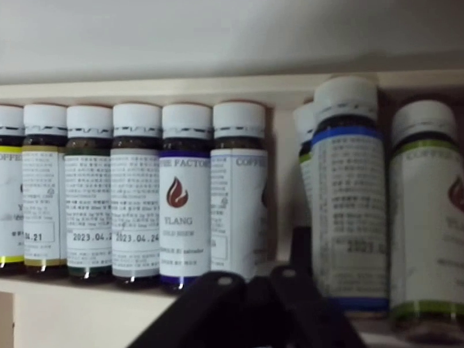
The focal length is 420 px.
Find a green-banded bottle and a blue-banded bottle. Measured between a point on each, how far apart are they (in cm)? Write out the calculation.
Green-banded bottle: pixel (433, 229), depth ~ 12.7 cm
Blue-banded bottle: pixel (349, 218), depth ~ 13.3 cm
Gap in the image plane ~ 2.5 cm
Depth gap = 13.3 - 12.7 = 0.6 cm
Straight-line distance = sqrt(gap in the image plane**2 + depth gap**2) = sqrt(2.5**2 + 0.6**2) = 2.6 cm
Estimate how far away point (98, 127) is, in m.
0.182
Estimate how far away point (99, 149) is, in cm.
18.2
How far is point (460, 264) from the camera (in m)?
0.123
